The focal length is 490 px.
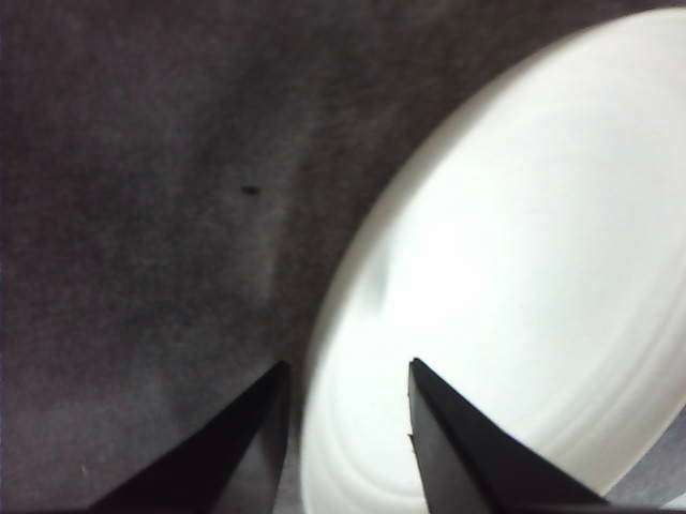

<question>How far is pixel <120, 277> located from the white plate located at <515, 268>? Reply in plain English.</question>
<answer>approx 115 millimeters</answer>
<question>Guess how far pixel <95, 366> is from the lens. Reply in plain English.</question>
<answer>Depth: 111 millimeters.</answer>
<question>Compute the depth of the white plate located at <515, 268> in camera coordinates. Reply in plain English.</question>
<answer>Roughly 157 millimeters from the viewpoint.</answer>
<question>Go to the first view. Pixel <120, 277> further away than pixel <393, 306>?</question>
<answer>nope</answer>
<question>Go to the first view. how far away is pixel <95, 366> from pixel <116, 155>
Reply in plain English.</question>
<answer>I'd say 49 millimeters.</answer>
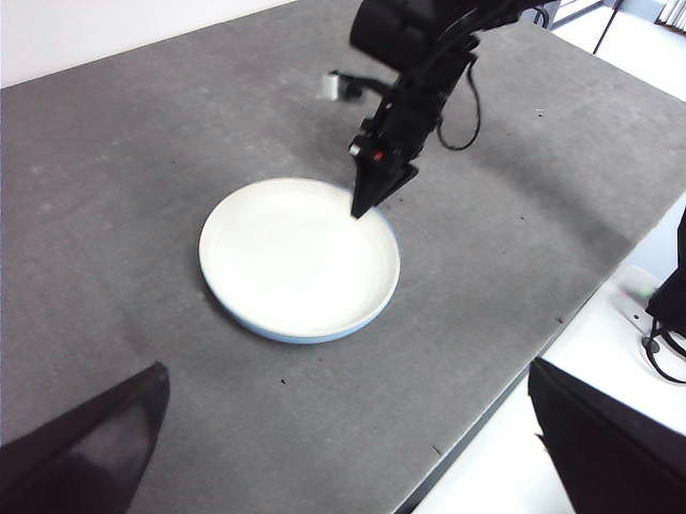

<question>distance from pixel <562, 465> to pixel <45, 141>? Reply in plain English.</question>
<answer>Looks like 739 millimeters.</answer>
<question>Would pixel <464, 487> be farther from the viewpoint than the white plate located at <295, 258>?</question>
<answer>nope</answer>
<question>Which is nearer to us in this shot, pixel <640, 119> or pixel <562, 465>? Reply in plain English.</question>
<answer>I'd say pixel <562, 465>.</answer>
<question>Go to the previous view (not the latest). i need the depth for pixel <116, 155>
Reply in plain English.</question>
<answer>Depth: 97 millimeters.</answer>
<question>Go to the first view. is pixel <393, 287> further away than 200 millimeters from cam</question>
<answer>nope</answer>
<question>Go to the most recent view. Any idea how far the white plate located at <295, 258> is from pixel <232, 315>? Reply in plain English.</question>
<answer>Around 93 millimeters, point to point.</answer>
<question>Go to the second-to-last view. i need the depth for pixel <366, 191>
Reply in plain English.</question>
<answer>It's roughly 126 millimeters from the lens.</answer>
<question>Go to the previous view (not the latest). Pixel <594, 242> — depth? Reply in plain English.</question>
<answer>About 174 millimeters from the camera.</answer>
